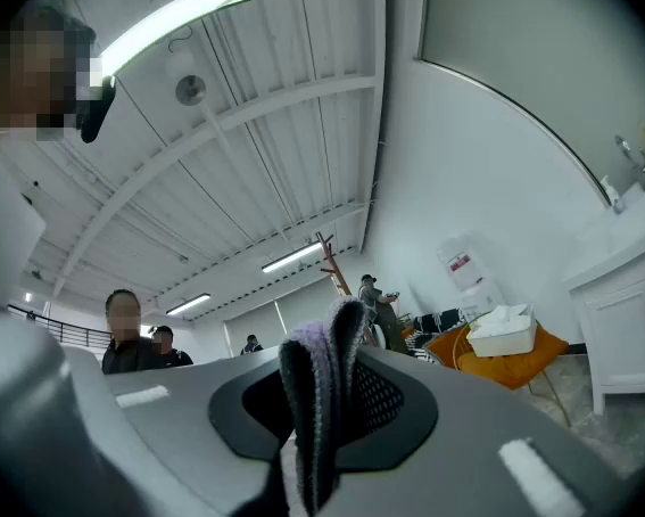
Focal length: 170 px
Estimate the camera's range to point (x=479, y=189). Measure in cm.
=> Close to 99.1 cm.
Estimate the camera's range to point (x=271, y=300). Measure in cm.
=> Close to 447.5 cm.
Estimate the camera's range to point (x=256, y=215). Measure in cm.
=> Close to 230.8 cm.
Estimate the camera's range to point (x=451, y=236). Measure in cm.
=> Close to 149.2 cm.
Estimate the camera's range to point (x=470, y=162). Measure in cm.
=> Close to 95.5 cm.
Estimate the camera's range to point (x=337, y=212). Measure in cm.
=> Close to 282.2 cm.
